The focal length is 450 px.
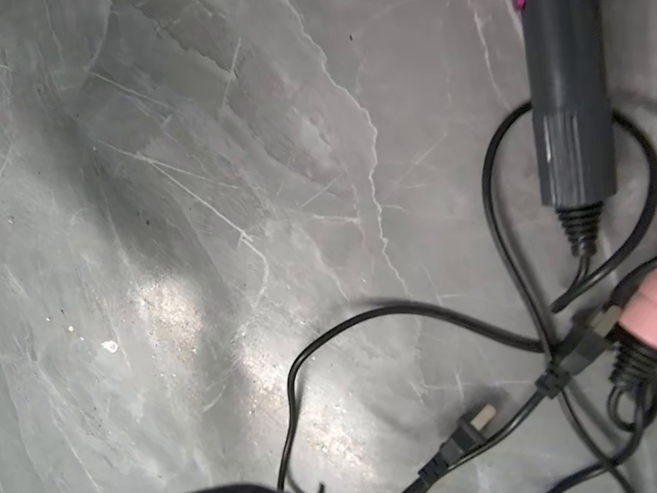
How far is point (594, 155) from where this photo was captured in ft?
0.763

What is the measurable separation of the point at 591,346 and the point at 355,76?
192 millimetres

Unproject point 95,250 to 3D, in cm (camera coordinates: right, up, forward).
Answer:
(-17.3, -0.3, 32.0)

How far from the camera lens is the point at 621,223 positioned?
0.263m

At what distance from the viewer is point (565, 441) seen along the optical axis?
279mm

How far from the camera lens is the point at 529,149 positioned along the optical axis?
0.873 feet

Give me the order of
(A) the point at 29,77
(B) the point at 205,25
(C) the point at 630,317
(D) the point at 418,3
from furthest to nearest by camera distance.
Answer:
(A) the point at 29,77
(B) the point at 205,25
(D) the point at 418,3
(C) the point at 630,317

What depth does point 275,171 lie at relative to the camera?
0.291 metres

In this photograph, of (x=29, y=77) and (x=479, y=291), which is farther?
(x=29, y=77)

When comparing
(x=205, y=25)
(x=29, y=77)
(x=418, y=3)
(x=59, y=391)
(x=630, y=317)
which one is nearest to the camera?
(x=630, y=317)

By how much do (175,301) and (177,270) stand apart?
2.1 cm

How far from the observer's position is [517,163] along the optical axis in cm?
26.8

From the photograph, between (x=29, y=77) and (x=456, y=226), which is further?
(x=29, y=77)

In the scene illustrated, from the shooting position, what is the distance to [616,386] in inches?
10.08

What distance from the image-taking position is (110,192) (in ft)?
1.027

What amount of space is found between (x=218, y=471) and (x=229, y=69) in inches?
10.41

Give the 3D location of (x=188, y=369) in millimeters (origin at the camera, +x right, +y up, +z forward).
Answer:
(-103, -84, 318)

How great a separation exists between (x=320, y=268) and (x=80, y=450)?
248mm

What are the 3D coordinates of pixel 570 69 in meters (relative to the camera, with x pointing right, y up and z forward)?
(0.111, 0.076, 0.226)

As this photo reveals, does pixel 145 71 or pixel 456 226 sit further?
pixel 145 71

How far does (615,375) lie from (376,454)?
5.70 inches

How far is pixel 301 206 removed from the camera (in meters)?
0.291

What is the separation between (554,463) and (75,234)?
1.159 feet
